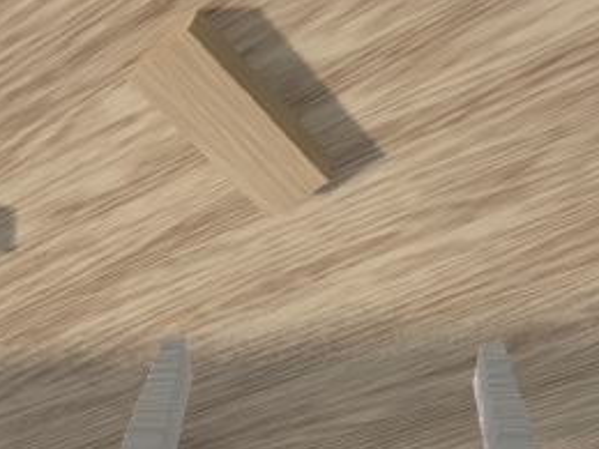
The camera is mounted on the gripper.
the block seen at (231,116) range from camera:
244 mm
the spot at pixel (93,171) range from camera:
281 mm
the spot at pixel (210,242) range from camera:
296 mm
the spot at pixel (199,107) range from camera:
243 mm
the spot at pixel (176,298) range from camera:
315 mm
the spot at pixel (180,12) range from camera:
243 mm
